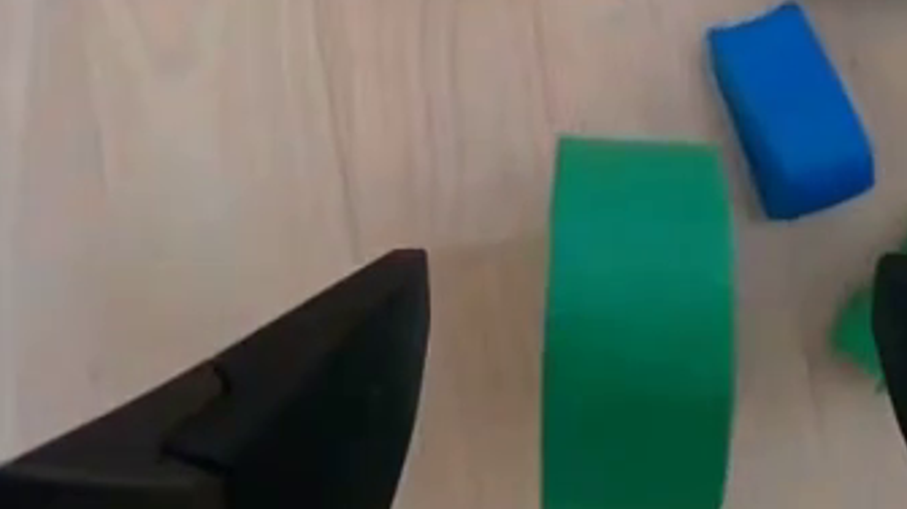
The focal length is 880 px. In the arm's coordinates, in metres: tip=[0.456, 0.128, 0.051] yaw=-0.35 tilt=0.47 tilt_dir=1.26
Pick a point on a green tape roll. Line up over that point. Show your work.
Green tape roll: pixel (637, 369)
Spot straight below the gripper: (662, 293)
Offset right in the image ~ -0.003 m
Offset up in the image ~ -0.010 m
Image right, in the arm's axes = (cos(yaw), sin(yaw)) = (cos(-0.35), sin(-0.35)) = (0.939, -0.343)
Image up, in the arm's axes = (-sin(yaw), cos(yaw)) = (0.343, 0.939)
Move = offset right * image right + offset up * image up = -0.003 * (0.939, -0.343) + (-0.010) * (0.343, 0.939) = (-0.006, -0.008) m
Target = tip + move = (0.456, 0.128) + (-0.006, -0.008) = (0.450, 0.120) m
Distance to move = sqrt((-0.006)**2 + (-0.008)**2) = 0.010 m
Lined up before the move (within 0.02 m)? 0.010 < 0.02, so yes
